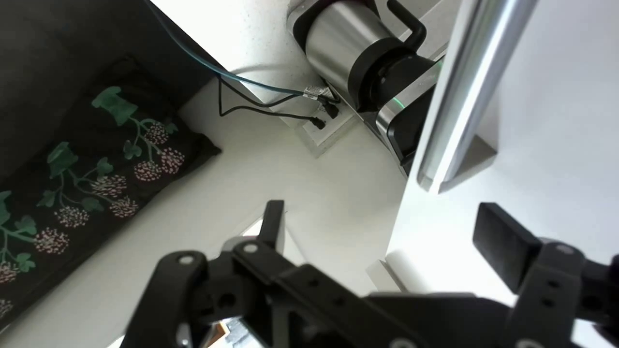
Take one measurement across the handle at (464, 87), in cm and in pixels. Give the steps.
Actual size ≈ 2.0 cm
Endpoints: (439, 76), (490, 99)
Size in the image = √((490 − 439)² + (99 − 76)²) = 56 px
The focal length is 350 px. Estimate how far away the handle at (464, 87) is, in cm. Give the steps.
Depth = focal length × actual size / size in the image = 350 × 2.0 / 56 = 12.5 cm
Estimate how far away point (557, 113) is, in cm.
12.3
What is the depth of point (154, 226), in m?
1.041
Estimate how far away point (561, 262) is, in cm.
10.8
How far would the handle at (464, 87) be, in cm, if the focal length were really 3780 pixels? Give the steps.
Depth = focal length × actual size / size in the image = 3780 × 2.0 / 56 = 135.0 cm
